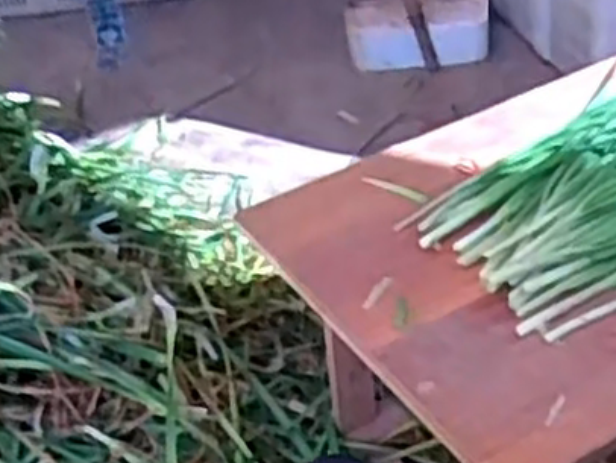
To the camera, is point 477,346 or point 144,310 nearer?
point 477,346

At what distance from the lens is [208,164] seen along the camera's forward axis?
1461mm

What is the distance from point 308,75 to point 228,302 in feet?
1.935

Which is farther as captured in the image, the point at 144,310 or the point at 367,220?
the point at 144,310

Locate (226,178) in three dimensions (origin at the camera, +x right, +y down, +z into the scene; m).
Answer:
(-0.104, -0.068, 1.407)

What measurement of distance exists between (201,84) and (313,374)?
2.165 feet

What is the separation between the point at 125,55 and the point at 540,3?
0.624m

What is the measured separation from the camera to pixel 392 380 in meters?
0.745

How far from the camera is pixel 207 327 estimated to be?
1.038m

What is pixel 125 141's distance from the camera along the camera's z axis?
1476 mm

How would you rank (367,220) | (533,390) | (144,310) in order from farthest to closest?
(144,310)
(367,220)
(533,390)

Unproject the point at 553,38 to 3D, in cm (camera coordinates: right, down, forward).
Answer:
(34.5, -27.0, 149.2)

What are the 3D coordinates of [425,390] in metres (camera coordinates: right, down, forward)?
(0.081, 0.110, 0.726)

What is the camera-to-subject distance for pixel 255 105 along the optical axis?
4.928ft

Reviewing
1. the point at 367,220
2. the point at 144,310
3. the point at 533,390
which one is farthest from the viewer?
the point at 144,310

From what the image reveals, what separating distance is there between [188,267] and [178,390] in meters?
0.175

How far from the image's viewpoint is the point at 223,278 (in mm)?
1147

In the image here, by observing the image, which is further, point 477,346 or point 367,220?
point 367,220

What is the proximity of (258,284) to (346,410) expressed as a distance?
20.6 cm

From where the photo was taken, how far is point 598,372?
0.717 metres

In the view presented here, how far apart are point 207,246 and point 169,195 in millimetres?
123

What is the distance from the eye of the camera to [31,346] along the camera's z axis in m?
0.923

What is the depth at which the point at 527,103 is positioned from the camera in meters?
0.962
